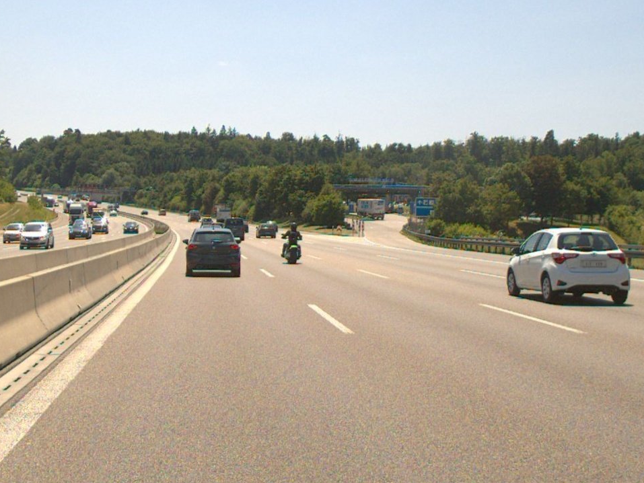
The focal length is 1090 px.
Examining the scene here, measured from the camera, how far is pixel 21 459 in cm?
718

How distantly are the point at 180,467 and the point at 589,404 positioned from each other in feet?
14.8

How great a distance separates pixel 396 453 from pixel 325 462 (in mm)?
562

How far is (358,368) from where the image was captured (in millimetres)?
12486

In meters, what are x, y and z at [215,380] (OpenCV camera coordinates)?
(-1.13, 1.40, 11.42)

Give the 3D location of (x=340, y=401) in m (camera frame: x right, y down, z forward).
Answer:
(0.17, 1.40, 10.10)

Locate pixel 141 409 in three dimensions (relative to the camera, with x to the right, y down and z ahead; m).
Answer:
(-1.55, 1.37, 9.25)

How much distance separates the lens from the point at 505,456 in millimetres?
7749

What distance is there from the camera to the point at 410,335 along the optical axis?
1665 centimetres

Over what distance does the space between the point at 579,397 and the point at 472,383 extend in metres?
1.24

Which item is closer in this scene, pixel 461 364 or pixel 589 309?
pixel 461 364

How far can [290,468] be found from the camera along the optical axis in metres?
7.14

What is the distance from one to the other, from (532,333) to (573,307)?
5208mm

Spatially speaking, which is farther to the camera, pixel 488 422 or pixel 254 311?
pixel 254 311

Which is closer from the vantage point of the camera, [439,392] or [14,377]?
[439,392]

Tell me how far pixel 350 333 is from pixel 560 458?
893cm

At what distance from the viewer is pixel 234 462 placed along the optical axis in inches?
285

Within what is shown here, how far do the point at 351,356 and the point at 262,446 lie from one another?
5.91 meters

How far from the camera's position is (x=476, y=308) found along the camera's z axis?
22281mm

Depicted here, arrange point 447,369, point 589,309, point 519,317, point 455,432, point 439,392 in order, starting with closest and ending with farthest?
point 455,432
point 439,392
point 447,369
point 519,317
point 589,309

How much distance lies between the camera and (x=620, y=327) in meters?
18.1

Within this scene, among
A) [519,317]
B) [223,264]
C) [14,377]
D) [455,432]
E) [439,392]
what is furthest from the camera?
[223,264]

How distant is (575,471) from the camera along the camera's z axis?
7.32m
